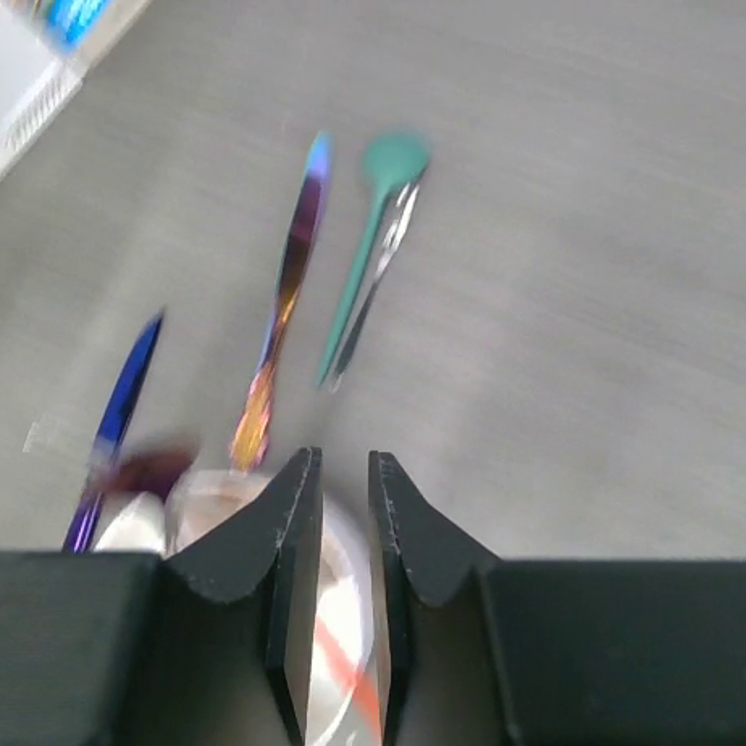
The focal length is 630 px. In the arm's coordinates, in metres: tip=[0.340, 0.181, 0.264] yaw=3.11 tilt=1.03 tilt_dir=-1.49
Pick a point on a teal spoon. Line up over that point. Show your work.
Teal spoon: pixel (396, 157)
Spot straight below the gripper: (424, 473)
Gap right in the picture ≈ -0.015 m
Gap up in the picture ≈ 0.204 m
Picture right, in the arm's axes = (cos(yaw), sin(yaw)) = (cos(3.11), sin(3.11)) = (-1.000, 0.032)
Picture up, in the arm's axes = (-sin(yaw), cos(yaw)) = (-0.032, -1.000)
Move = gap right * picture right + gap up * picture up = -0.015 * (-1.000, 0.032) + 0.204 * (-0.032, -1.000) = (0.008, -0.204) m
New position = tip + move = (0.340, 0.181) + (0.008, -0.204) = (0.348, -0.023) m
Length of the move = sqrt(0.008^2 + (-0.204)^2) = 0.204 m
Lined up before moving (within 0.02 m)? 0.204 >= 0.02, so no
